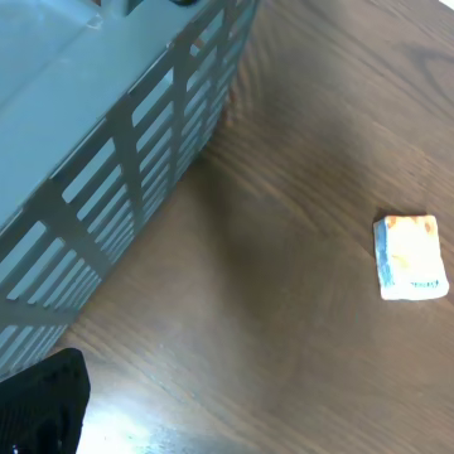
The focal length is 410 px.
> Is the yellow snack packet over 4 cm wide?
yes
> The camera is staying still. Which way should the yellow snack packet move so it's centred from side to side in the photo?
left
